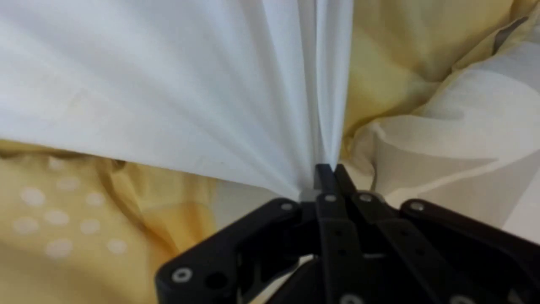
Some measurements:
distance camera the spot at pixel [428, 55]
Measure in cm. Format: JSON Answer: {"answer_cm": 29.0}
how much deeper in the frame is the spot at pixel [483, 97] than the spot at pixel [255, 218]
Measure in cm. Format: JSON Answer: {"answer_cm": 11.4}
Work out how far the spot at pixel [73, 197] is from the spot at pixel [499, 203]. Measure in cm. Format: JSON Answer: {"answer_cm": 35.6}
Who's closer to the camera, the spot at pixel [486, 239] or the spot at pixel [499, 203]? Format: JSON Answer: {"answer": "spot at pixel [486, 239]"}
Need depth of the spot at pixel [73, 197] from the camera. Measure in cm. Format: JSON Answer: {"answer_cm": 28.6}
For the log: distance between the spot at pixel [483, 97] and the spot at pixel [230, 272] in cm? Format: JSON Answer: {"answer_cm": 22.9}
how far is the spot at pixel [486, 239] from the spot at pixel [255, 218] in real life
Measure in cm. Format: JSON Answer: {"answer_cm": 7.7}
depth from camera for the spot at pixel [230, 272]
Measure in cm. Format: JSON Answer: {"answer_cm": 8.8}
